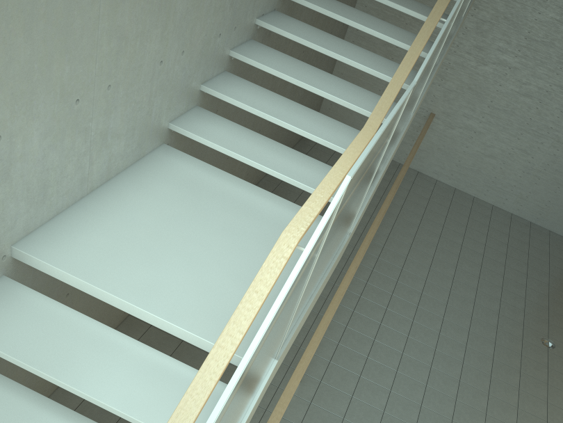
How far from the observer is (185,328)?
306cm

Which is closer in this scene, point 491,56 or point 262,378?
point 262,378

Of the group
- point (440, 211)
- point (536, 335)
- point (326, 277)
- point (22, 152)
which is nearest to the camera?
point (22, 152)

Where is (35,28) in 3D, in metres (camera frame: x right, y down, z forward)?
(-1.08, -0.76, 2.92)

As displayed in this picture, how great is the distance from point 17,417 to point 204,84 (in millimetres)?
3172

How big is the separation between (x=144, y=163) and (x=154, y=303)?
1.51m

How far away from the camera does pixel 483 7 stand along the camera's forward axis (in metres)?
9.27

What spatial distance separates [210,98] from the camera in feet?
17.7

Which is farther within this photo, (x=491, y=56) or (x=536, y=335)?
(x=491, y=56)

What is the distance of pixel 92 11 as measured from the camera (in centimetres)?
331

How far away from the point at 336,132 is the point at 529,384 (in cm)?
349

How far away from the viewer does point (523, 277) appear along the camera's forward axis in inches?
327

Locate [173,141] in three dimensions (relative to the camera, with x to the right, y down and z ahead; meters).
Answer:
(-0.84, -0.51, 4.93)

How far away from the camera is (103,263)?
10.9ft

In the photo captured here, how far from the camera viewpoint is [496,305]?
24.5 feet

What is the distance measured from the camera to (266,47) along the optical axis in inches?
227

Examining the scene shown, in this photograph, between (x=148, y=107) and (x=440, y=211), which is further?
(x=440, y=211)

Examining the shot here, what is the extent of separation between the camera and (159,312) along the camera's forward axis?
10.2 ft

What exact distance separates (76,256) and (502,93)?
305 inches

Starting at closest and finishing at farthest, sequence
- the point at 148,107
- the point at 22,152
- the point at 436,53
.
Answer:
the point at 22,152 → the point at 148,107 → the point at 436,53

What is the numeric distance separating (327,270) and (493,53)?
21.7 ft

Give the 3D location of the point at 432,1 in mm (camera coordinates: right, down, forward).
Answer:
(2034, -2684, 9449)

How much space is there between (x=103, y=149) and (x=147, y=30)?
0.72 meters
